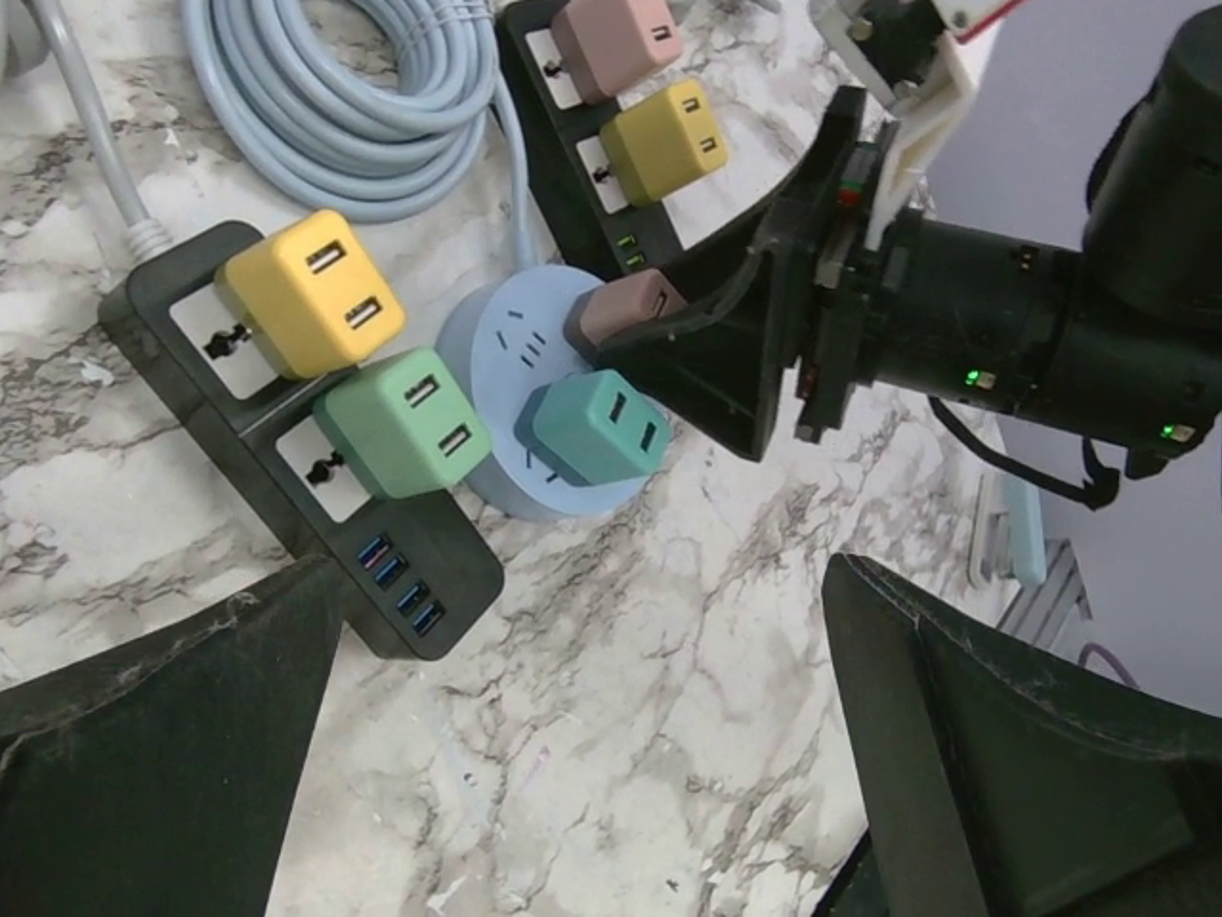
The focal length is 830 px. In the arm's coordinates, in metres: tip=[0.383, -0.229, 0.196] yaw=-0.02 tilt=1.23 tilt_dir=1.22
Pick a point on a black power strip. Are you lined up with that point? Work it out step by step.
Black power strip: at (287, 459)
Going straight down, the gripper lands at: (238, 612)
Gap right in the picture ≈ -0.001 m
Gap up in the picture ≈ 0.047 m
Picture right, in the arm's axes = (cos(yaw), sin(yaw)) = (cos(-0.02), sin(-0.02)) = (1.000, -0.020)
Picture up, in the arm's axes = (-sin(yaw), cos(yaw)) = (0.020, 1.000)
Move = gap right × picture right + gap up × picture up = -0.001 × (1.000, -0.020) + 0.047 × (0.020, 1.000) = (0.000, 0.047) m
Goal = tip + move = (0.383, -0.229) + (0.000, 0.047) = (0.383, -0.182) m
Distance to move = √(0.000² + 0.047²) = 0.047 m
Lined up (within 0.02 m)? 0.047 ≥ 0.02, so no
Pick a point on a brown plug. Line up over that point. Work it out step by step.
Brown plug: at (631, 302)
Going straight down, the gripper lands at: (238, 612)
Gap right in the picture ≈ 0.112 m
Gap up in the picture ≈ 0.121 m
Picture right, in the arm's axes = (cos(yaw), sin(yaw)) = (cos(-0.02), sin(-0.02)) = (1.000, -0.020)
Picture up, in the arm's axes = (-sin(yaw), cos(yaw)) = (0.020, 1.000)
Move = gap right × picture right + gap up × picture up = 0.112 × (1.000, -0.020) + 0.121 × (0.020, 1.000) = (0.114, 0.119) m
Goal = tip + move = (0.383, -0.229) + (0.114, 0.119) = (0.497, -0.110) m
Distance to move = √(0.114² + 0.119²) = 0.165 m
Lined up already (within 0.02 m)? 0.165 ≥ 0.02, so no
